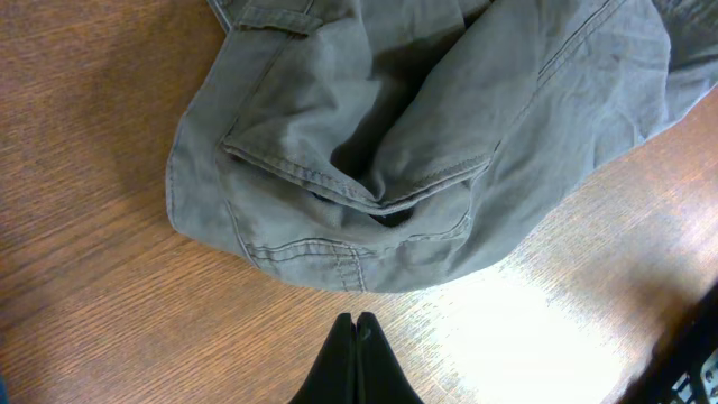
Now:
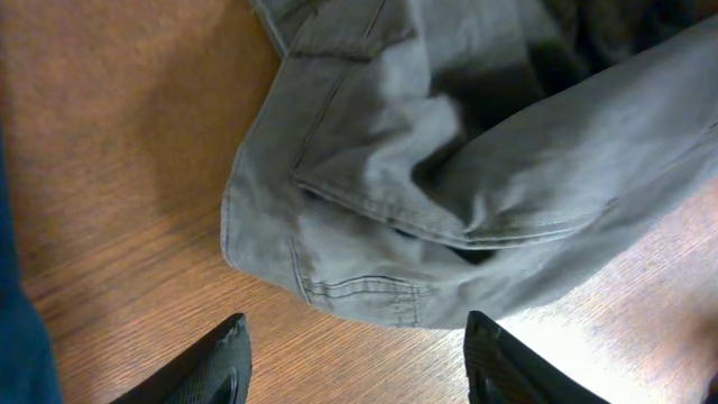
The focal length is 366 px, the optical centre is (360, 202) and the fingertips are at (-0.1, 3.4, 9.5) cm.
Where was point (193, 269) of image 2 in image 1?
[144, 255]
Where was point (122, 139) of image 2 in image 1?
[63, 124]
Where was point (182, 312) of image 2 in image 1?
[133, 299]
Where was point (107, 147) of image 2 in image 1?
[46, 132]
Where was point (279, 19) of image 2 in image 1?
[226, 4]
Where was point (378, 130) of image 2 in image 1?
[305, 104]
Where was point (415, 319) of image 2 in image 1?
[359, 282]
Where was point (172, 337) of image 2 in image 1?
[123, 324]
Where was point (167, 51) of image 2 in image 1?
[107, 33]
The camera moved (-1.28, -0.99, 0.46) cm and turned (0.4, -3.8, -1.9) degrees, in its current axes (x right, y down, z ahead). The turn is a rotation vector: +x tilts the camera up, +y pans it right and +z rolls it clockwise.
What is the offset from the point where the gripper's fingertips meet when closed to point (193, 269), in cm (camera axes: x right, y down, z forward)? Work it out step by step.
Same point in image 1: (144, 255)
Lens distortion: small
With the camera's turn undone = (144, 255) rotated by (-0.4, 3.8, 1.9) degrees = (174, 249)
Shift in y = 249 − 269 = -20 px
Pixels from centre = 249 − 202 = 47 px
Depth = (focal length × move down − pixels from centre × move ahead) / shift = (366 × (-0.99) − 47 × 0.46) / (-20) = (-362.34 − 21.62) / (-20) = -383.96 / (-20) = 19.2 cm
Right of the camera = (x − centre x) × depth / focal length = (193 − 360) × 19.2 / 366 = -8.8 cm
Down from the camera = (y − centre y) × depth / focal length = (269 − 202) × 19.2 / 366 = 3.5 cm
Offset = (right, down, depth) − fingertips = (-8.8, 3.5, 19.2) − (-0.1, 3.4, 9.5) = (-8.7, 0.1, 9.7) cm
Is that point where the fingertips would close? no
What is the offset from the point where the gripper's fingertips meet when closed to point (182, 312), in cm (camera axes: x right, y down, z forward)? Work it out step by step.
Same point in image 1: (133, 299)
Lens distortion: small
With the camera's turn undone = (133, 299) rotated by (-0.4, 3.8, 1.9) degrees = (162, 291)
Shift in y = 291 − 312 = -21 px
Pixels from centre = 291 − 202 = 89 px
Depth = (focal length × move down − pixels from centre × move ahead) / shift = (366 × (-0.99) − 89 × 0.46) / (-21) = (-362.34 − 40.94) / (-21) = -403.28 / (-21) = 19.2 cm
Right of the camera = (x − centre x) × depth / focal length = (182 − 360) × 19.2 / 366 = -9.3 cm
Down from the camera = (y − centre y) × depth / focal length = (312 − 202) × 19.2 / 366 = 5.8 cm
Offset = (right, down, depth) − fingertips = (-9.3, 5.8, 19.2) − (-0.1, 3.4, 9.5) = (-9.2, 2.4, 9.7) cm
Is that point where the fingertips would close? no
